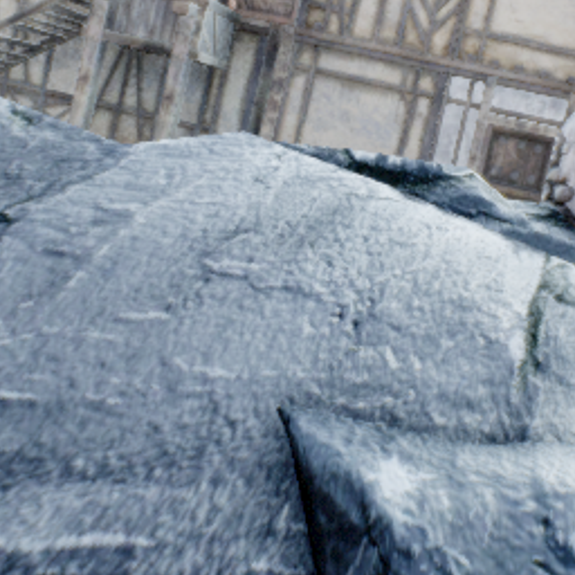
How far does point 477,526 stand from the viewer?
221cm

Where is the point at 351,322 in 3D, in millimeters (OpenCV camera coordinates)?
(243, 104, 2719)

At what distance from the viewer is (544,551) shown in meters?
2.24

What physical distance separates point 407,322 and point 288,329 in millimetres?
467

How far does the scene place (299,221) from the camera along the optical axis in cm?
295

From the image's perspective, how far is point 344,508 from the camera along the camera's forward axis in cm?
217

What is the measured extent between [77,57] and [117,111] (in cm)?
125

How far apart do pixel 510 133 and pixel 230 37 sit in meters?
5.00

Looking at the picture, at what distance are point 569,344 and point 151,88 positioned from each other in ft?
35.5

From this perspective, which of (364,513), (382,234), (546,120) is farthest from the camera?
(546,120)

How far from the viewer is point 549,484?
2397 mm

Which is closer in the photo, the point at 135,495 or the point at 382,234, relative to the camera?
the point at 135,495

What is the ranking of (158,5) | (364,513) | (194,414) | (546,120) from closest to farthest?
1. (364,513)
2. (194,414)
3. (158,5)
4. (546,120)

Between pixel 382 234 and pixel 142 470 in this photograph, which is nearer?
pixel 142 470

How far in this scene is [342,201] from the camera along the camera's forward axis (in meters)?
3.07

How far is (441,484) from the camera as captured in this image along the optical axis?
7.33ft

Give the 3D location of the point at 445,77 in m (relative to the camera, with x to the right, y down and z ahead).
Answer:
(2.65, -3.52, 11.40)

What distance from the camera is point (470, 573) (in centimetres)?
214

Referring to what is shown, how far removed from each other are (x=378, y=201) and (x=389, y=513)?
1.43 meters

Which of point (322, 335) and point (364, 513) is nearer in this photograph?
point (364, 513)

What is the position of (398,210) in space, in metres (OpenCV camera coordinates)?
(0.49, -0.35, 3.12)

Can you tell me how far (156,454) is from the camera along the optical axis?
2311mm

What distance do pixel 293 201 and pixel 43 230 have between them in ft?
3.18
